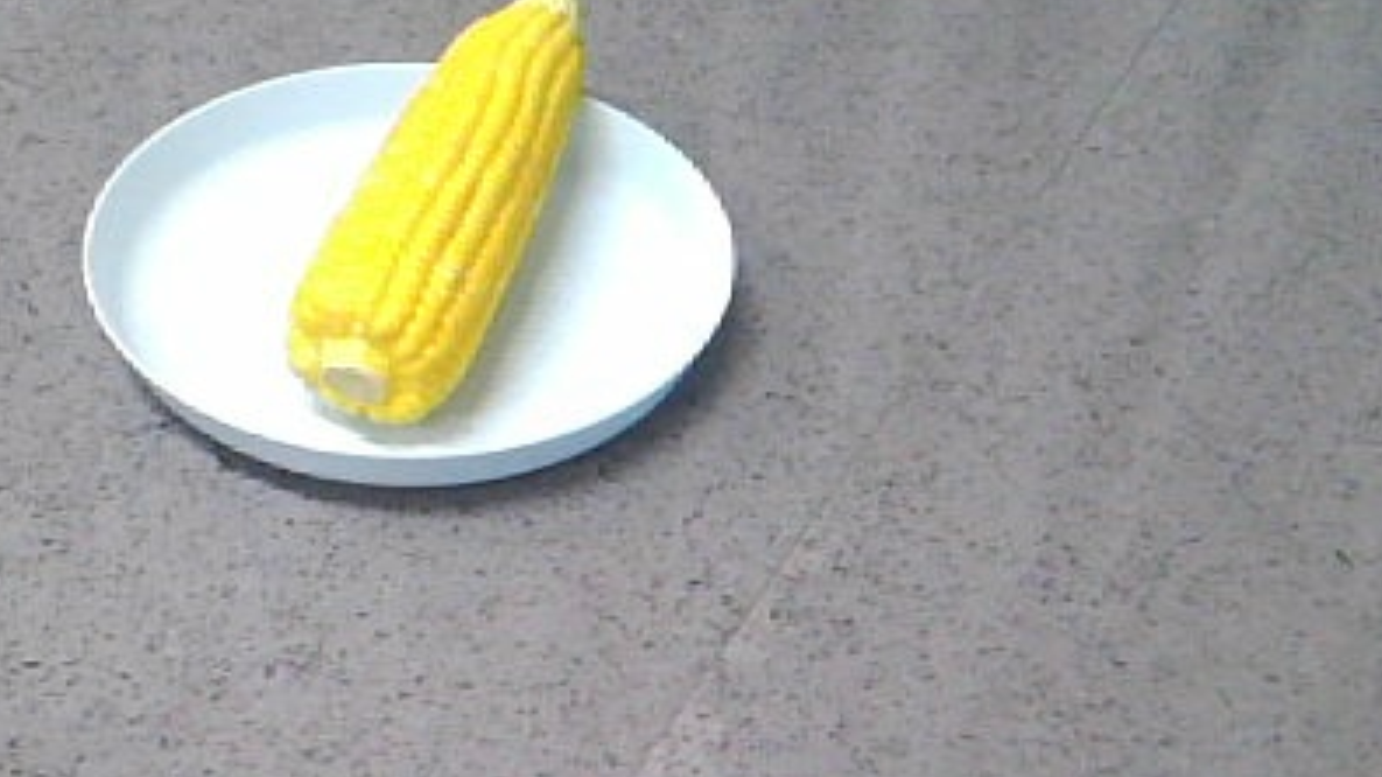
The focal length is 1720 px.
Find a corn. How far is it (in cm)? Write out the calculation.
Location: (397, 299)
Endpoints: (375, 159), (529, 235)
Apparent size = sqrt((529 - 375)^2 + (235 - 159)^2) = 172 px
True size ≈ 4.6 cm
Distance from the camera = focal length * true size / apparent size = 1720 * 4.6 / 172 = 46.0 cm
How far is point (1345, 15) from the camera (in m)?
0.636
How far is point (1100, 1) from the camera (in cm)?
63.5
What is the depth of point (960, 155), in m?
0.565
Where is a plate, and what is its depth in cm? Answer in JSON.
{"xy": [211, 215], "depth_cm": 51.9}
